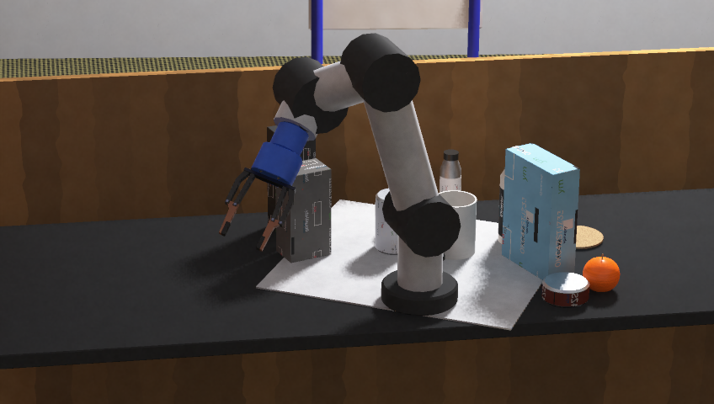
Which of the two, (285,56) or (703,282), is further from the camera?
(285,56)

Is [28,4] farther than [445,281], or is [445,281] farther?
[28,4]

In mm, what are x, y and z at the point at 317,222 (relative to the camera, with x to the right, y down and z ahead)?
(-73, 38, 3901)

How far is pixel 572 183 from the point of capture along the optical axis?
12.396ft

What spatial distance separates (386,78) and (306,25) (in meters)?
3.478

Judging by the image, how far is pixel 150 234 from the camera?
402.9 centimetres

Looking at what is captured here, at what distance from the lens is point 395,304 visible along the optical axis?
3.708 metres

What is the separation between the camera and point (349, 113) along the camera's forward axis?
4244 millimetres

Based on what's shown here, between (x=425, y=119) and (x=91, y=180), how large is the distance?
69.0 cm

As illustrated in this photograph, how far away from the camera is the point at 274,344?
362.8 centimetres

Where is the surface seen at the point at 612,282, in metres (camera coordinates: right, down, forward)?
(0.462, 0.145, 3.777)

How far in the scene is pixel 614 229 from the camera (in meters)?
4.068

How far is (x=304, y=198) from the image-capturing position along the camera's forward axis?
3867 mm

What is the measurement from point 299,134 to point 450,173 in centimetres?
55.5

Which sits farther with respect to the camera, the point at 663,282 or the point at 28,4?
the point at 28,4

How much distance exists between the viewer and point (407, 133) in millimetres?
3582

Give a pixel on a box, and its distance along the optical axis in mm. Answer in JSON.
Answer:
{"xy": [540, 210], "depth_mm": 3804}

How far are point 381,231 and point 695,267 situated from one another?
1.940ft
